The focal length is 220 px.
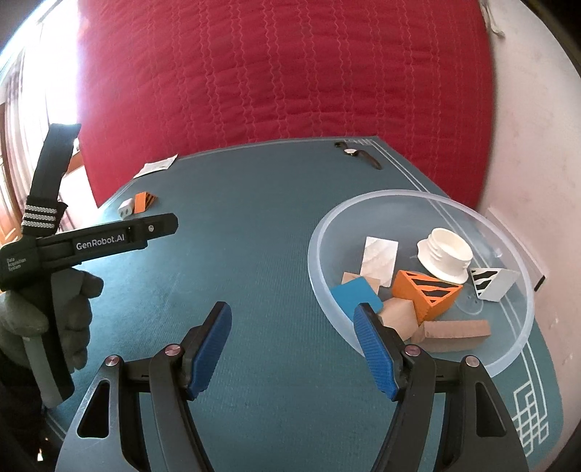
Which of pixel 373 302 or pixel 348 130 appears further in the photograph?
pixel 348 130

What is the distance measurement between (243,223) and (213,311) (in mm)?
197

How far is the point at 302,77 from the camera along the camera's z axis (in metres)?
0.499

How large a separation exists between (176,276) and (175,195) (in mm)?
238

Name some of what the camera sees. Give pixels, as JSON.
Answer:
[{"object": "clear round plastic bowl", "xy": [523, 338]}]

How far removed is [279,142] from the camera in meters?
0.586

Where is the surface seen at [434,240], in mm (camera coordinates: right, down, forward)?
(132, -6, 178)

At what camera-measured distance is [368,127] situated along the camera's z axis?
576 millimetres

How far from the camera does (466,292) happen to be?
163mm

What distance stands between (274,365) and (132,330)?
0.473ft

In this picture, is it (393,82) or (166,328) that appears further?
(393,82)

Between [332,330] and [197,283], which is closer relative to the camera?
[332,330]

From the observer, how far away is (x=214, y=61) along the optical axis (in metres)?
0.463

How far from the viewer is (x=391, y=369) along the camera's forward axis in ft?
0.212

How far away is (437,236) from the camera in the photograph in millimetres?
186

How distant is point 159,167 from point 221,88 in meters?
0.303

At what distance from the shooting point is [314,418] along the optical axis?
112mm

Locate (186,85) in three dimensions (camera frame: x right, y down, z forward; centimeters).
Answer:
(-32.4, -49.9, 50.6)
